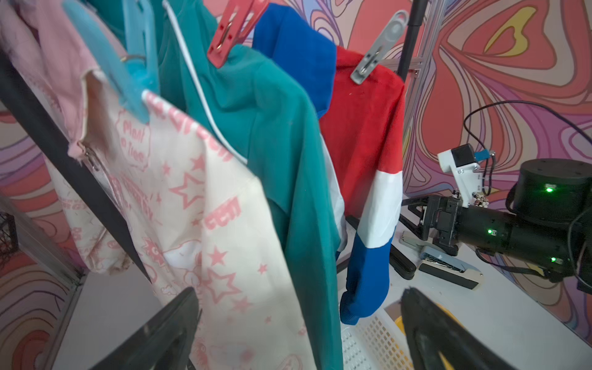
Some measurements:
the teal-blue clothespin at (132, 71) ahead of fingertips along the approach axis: 55 millimetres
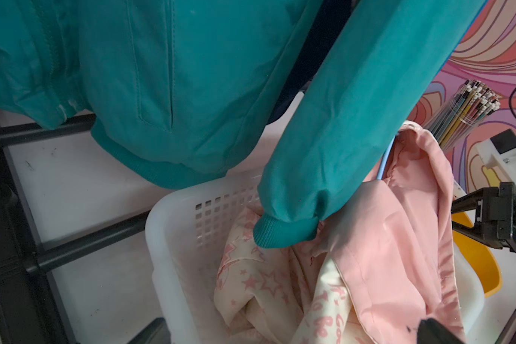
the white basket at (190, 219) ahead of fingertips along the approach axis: 155 millimetres
